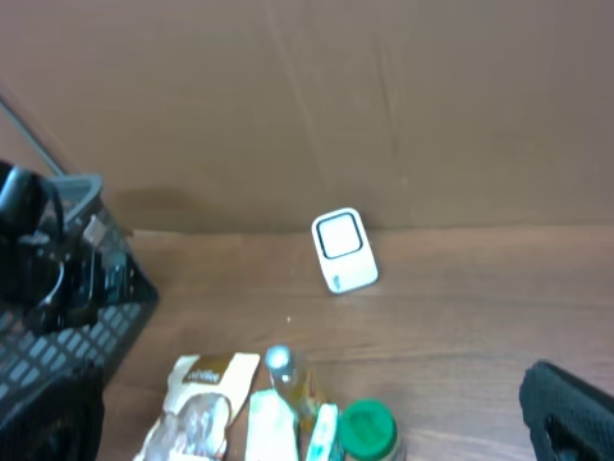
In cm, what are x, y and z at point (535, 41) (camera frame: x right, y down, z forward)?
(28.9, -23.8, 50.6)

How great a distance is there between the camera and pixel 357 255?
2.299ft

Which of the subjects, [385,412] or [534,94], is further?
[534,94]

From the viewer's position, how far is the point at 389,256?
2.492ft

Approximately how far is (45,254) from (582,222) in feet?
2.540

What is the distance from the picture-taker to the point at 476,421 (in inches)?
20.15

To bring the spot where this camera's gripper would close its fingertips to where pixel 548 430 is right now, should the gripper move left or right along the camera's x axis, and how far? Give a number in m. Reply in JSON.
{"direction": "right", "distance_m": 0.046}

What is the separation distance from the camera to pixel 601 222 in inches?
25.89

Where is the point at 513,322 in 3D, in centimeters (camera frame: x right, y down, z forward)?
(30.1, 13.3, 58.8)

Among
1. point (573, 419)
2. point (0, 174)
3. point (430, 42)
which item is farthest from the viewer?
point (430, 42)

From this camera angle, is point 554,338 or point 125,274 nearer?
point 125,274

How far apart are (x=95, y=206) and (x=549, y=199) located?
744mm

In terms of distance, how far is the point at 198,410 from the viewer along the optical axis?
0.620 metres

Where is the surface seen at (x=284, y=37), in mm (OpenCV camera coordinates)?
(-32, -282, 606)

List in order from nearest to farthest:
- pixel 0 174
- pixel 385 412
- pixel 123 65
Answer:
pixel 0 174, pixel 385 412, pixel 123 65

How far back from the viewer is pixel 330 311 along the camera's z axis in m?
0.713

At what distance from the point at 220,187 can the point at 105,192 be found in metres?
0.337

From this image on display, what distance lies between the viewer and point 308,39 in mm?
595

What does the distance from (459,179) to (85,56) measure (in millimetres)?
692

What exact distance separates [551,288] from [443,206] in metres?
0.223

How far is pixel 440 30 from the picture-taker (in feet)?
1.744

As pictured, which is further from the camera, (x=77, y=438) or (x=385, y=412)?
(x=385, y=412)

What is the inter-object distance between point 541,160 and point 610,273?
0.195 metres

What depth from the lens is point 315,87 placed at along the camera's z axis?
25.51 inches

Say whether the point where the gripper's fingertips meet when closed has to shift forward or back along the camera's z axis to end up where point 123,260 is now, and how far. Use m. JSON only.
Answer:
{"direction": "forward", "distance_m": 0.409}

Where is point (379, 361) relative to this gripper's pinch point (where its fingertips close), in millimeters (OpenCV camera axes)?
(105, 161, 520)

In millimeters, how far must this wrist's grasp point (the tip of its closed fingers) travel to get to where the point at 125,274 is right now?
453
